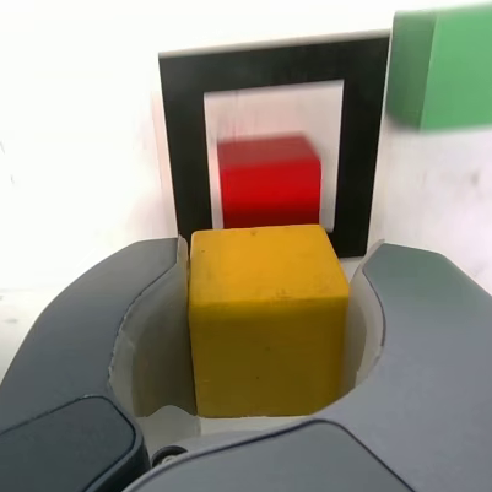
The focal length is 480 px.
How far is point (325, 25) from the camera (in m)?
0.197
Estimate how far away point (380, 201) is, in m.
0.237
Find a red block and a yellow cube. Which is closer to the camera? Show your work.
Red block: at (269, 176), depth: about 18.5 cm
Yellow cube: at (293, 353), depth: about 11.8 cm
Compare the depths: 11.8 < 18.5
Closer: yellow cube
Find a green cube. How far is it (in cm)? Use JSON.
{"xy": [468, 63], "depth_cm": 16.6}
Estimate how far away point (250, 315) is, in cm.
11.3
